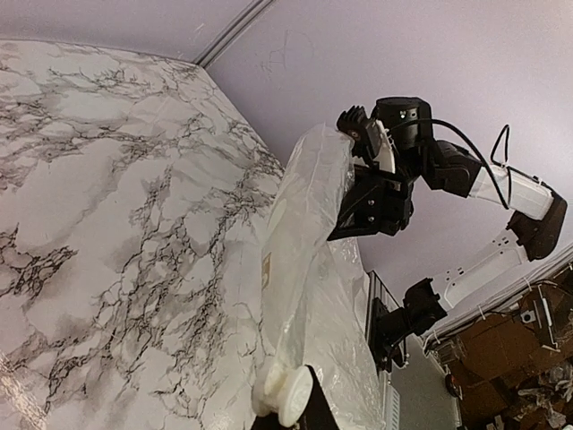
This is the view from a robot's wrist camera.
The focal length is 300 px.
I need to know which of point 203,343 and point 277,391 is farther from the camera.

point 203,343

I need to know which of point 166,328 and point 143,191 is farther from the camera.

point 143,191

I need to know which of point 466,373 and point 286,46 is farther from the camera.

point 466,373

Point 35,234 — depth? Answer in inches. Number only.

7.3

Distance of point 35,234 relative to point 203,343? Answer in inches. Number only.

7.2

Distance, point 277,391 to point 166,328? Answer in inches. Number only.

8.2

